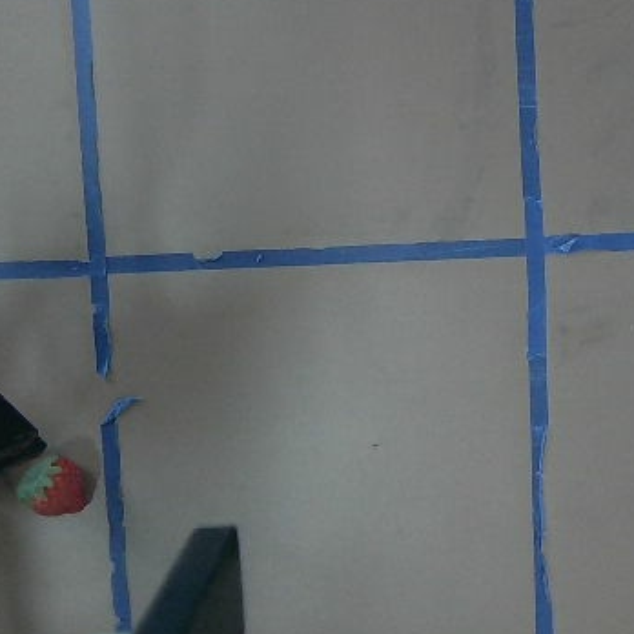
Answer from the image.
the red strawberry near (51, 485) lateral side:
left
TCP to the red strawberry near (51, 485) along tool axis:
0.28 metres
